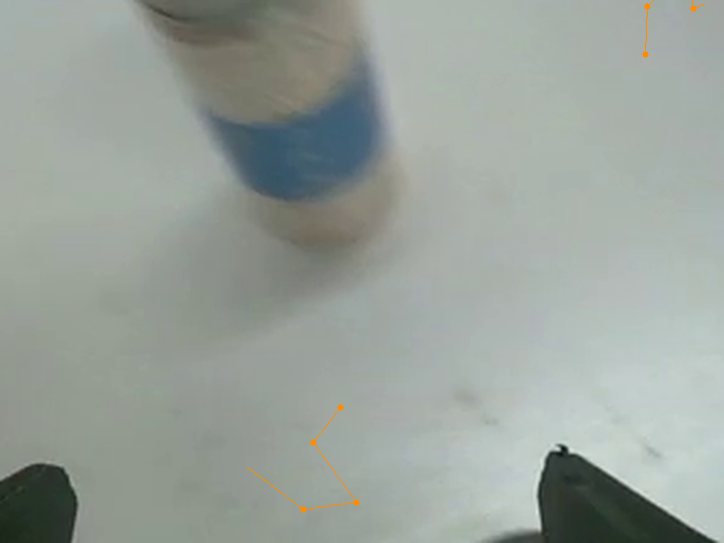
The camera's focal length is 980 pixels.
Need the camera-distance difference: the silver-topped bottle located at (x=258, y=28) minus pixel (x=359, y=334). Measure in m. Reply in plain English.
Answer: -0.107 m, approximately.
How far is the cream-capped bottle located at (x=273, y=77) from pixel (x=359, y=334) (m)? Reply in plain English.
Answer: About 0.119 m, straight-line.
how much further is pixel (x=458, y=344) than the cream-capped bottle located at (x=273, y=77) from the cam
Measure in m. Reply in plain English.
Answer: By about 0.081 m.
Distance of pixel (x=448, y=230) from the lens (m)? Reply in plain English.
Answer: Maybe 0.373 m.
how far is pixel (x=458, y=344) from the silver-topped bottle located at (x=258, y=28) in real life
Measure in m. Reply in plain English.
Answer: roughly 0.147 m
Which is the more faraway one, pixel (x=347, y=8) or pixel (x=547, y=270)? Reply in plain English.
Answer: My answer is pixel (x=547, y=270).
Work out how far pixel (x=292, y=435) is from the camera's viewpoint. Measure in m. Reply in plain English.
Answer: The depth is 0.350 m.
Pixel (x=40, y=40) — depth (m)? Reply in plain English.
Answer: It's 0.447 m away.
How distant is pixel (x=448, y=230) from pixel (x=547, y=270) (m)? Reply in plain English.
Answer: Around 0.040 m, point to point.
